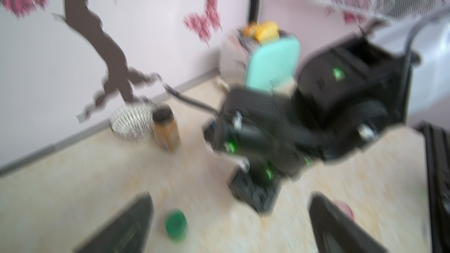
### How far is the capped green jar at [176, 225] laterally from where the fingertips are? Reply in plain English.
The left/right gap between the gripper fingers and the capped green jar at [176, 225] measures 8.7 cm left.

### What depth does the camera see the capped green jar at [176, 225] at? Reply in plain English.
From the lens, the capped green jar at [176, 225] is about 27.5 cm away.

